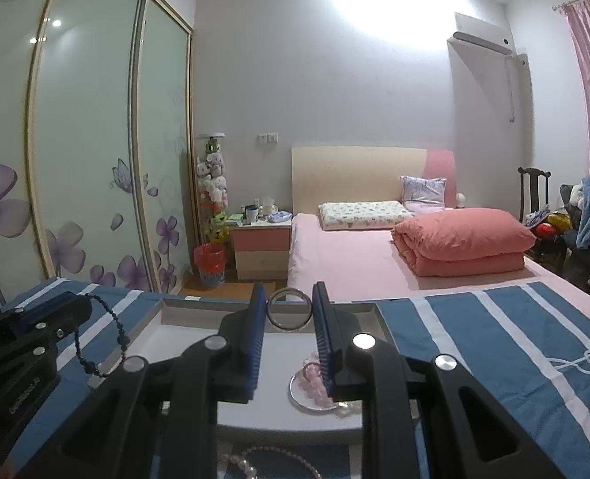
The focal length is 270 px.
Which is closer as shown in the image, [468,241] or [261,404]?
[261,404]

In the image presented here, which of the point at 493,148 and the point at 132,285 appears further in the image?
the point at 493,148

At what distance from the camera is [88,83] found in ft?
2.889

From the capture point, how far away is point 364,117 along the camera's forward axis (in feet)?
6.916

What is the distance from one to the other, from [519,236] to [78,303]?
4.980ft

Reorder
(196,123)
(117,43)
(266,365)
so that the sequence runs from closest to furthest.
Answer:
(266,365) → (117,43) → (196,123)

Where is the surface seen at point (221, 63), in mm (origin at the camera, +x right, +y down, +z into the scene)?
(-658, -1562, 1991)

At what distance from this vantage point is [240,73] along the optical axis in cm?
201.9

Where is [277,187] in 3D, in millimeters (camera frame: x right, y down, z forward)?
(-153, -443, 2302)

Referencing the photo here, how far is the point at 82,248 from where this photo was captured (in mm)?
993

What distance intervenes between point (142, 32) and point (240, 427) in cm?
197.7

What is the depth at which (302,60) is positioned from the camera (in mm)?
1977

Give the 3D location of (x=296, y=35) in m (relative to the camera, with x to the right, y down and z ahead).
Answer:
(0.024, -1.794, 1.904)

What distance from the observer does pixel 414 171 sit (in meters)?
2.140

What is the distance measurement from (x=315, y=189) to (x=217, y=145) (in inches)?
34.83

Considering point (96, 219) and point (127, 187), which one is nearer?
point (96, 219)

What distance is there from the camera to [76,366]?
249 millimetres

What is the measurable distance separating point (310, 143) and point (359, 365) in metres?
2.280

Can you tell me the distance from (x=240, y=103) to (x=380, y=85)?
1249 millimetres

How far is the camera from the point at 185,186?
7.029 feet

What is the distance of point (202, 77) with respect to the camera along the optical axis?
202.7cm

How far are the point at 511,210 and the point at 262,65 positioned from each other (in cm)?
292.4

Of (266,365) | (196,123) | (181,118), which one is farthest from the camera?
(196,123)
